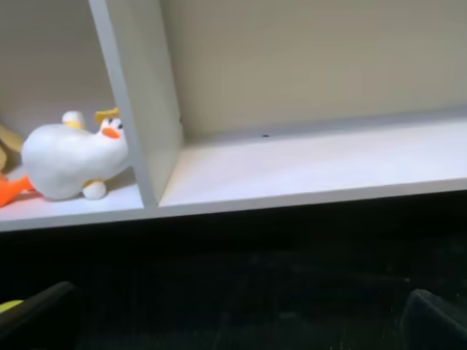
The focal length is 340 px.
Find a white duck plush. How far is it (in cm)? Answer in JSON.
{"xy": [74, 158], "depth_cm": 32.5}
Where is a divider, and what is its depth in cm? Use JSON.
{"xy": [127, 16], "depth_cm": 28.5}
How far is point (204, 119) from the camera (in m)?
0.474
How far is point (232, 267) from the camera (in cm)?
36.4
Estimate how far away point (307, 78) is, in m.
0.449
